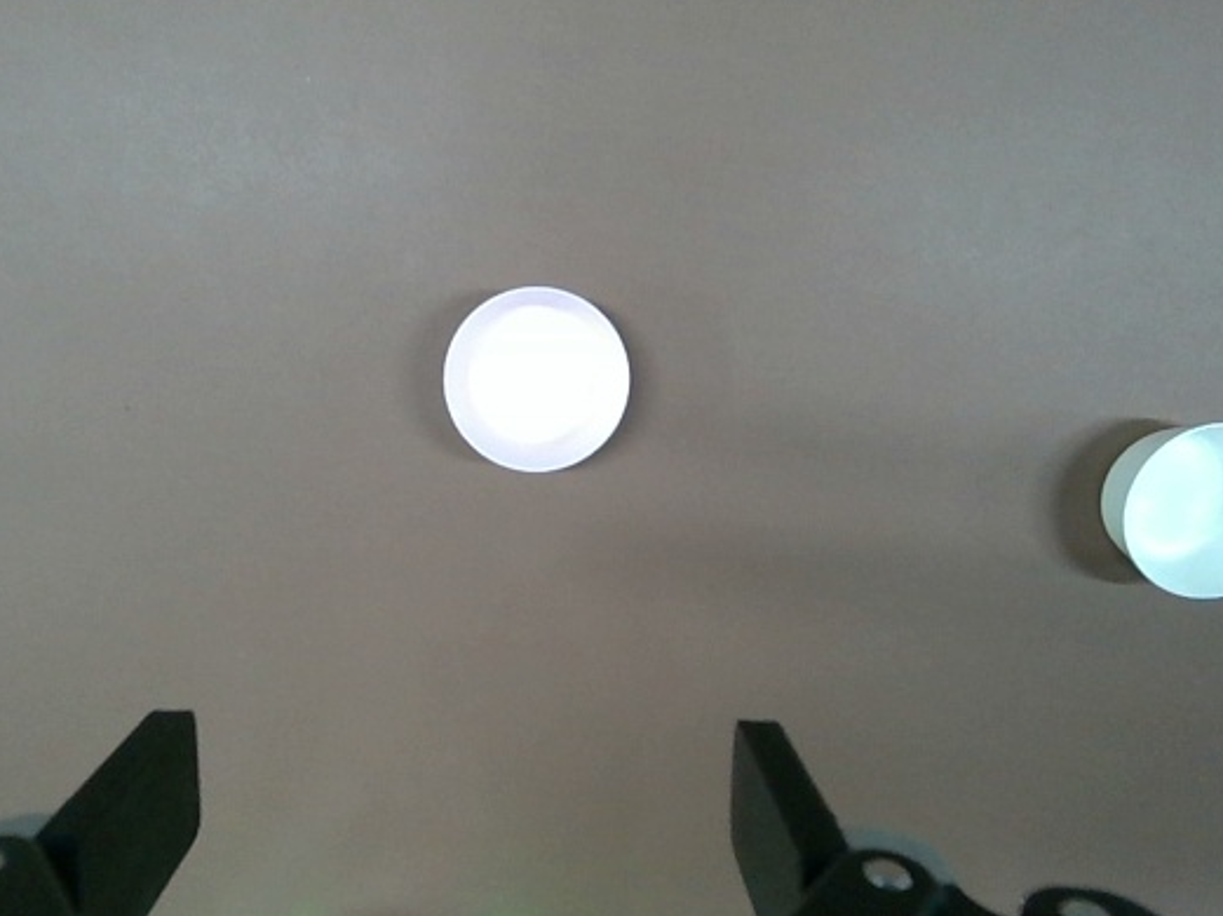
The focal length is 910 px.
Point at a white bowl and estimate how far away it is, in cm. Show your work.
Pixel: (534, 369)
Opposite edges: (444, 379), (627, 379)
Size in the image = 627 - 444 = 183 px
Real size: about 12.3 cm
Depth = focal length * real size / size in the image = 910 * 12.3 / 183 = 61.2 cm
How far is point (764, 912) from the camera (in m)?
0.133
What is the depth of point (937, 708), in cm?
66.9
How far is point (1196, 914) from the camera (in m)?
0.693
